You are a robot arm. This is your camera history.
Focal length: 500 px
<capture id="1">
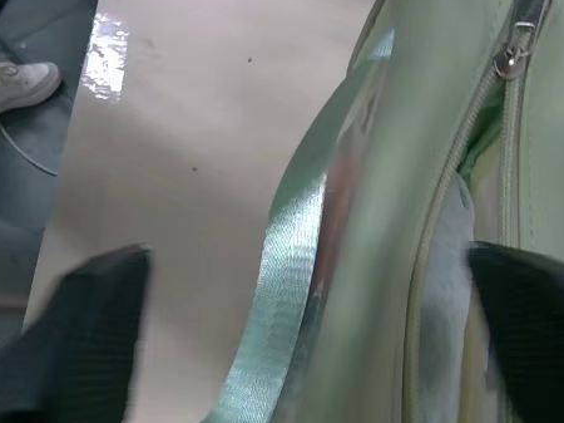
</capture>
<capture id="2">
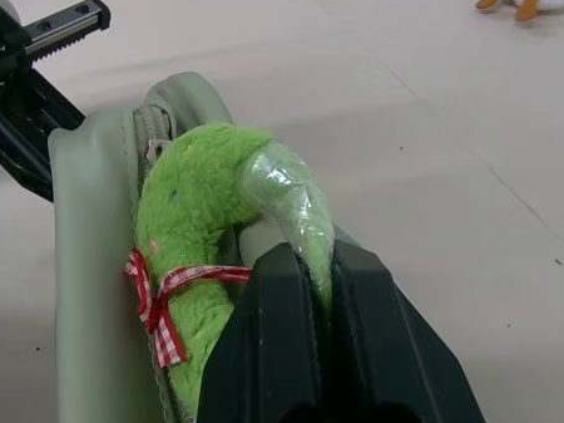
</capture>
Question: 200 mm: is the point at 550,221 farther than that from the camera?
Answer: Yes.

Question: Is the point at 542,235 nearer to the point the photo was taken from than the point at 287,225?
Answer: No.

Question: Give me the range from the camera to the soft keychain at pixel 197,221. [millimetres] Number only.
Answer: 110

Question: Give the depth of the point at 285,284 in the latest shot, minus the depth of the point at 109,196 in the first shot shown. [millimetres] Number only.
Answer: -202

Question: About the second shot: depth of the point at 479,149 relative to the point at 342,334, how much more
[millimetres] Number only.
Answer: 282

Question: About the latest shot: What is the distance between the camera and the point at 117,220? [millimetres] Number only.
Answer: 120

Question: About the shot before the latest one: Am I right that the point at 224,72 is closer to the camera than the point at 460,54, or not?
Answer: No.

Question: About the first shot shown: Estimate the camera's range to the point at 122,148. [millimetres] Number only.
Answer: 292

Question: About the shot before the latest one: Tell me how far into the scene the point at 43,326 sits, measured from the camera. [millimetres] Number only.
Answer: 66

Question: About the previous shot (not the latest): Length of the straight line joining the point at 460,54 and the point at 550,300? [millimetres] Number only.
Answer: 86

